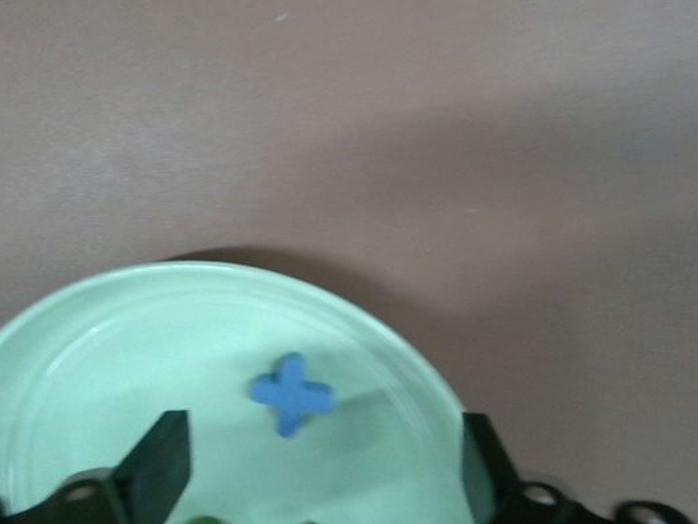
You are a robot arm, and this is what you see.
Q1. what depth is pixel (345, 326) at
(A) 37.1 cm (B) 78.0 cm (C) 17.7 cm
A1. C

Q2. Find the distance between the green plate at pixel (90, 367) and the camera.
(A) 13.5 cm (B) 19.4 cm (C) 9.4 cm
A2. B

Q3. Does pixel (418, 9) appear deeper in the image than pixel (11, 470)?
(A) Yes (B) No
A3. B

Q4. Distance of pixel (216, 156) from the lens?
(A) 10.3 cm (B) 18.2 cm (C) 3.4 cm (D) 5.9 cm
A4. B

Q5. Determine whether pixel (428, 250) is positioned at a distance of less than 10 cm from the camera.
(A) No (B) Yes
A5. A

